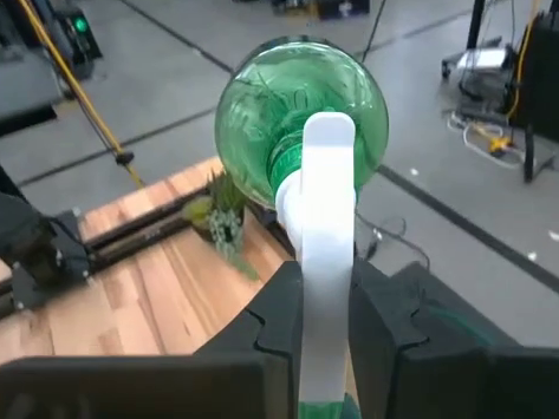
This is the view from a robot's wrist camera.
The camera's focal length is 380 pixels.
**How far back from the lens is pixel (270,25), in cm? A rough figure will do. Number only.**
426

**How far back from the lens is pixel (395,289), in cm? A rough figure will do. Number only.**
8

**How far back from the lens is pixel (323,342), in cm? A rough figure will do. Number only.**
10

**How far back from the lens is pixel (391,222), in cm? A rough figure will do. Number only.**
185

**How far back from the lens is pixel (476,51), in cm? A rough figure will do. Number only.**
270

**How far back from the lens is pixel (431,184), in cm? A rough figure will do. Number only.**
200

